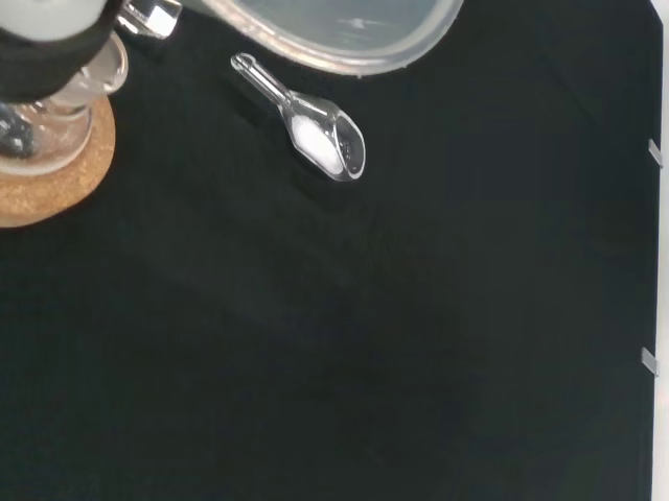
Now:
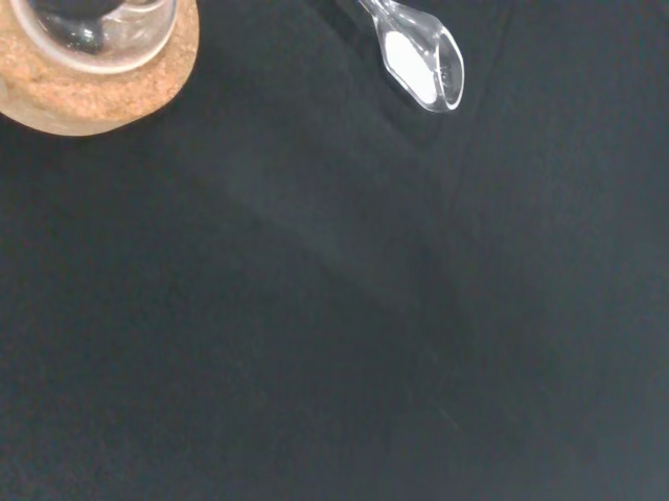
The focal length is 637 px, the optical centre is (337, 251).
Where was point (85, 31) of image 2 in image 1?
[15, 141]
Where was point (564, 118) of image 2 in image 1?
[468, 177]
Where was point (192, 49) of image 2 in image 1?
[110, 148]
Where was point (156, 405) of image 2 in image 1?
[92, 458]
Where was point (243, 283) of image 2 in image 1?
[170, 343]
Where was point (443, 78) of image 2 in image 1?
[346, 152]
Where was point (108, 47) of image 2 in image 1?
[36, 153]
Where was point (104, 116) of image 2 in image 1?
[34, 210]
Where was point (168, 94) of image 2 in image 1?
[89, 187]
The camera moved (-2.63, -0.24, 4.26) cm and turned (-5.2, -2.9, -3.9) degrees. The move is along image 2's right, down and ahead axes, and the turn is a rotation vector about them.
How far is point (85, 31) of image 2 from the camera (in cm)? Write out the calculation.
In image 1: (15, 141)
Lens distortion: small
Corrected for the turn = (15, 141) rotated by (5.2, 2.9, 3.9) degrees = (58, 63)
Parallax in y = 63 - 31 = 32 px
Pixels from centre = 63 - 251 = -188 px
Depth = (focal length × move down - pixels from centre × move ahead) / parallax = (637 × (-0.24) - (-188) × 4.26) / 32 = (-152.88 - (-800.88)) / 32 = 648 / 32 = 20.2 cm
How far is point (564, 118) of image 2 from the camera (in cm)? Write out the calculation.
In image 1: (468, 177)
Lens distortion: small
Corrected for the turn = (468, 177) rotated by (5.2, 2.9, 3.9) degrees = (511, 127)
Parallax in x = 511 - 564 = -53 px
Pixels from centre = 511 - 337 = 174 px
Depth = (focal length × move right - pixels from centre × move ahead) / parallax = (637 × (-2.63) - 174 × 4.26) / (-53) = (-1675.31 - 741.24) / (-53) = -2416.55 / (-53) = 45.6 cm
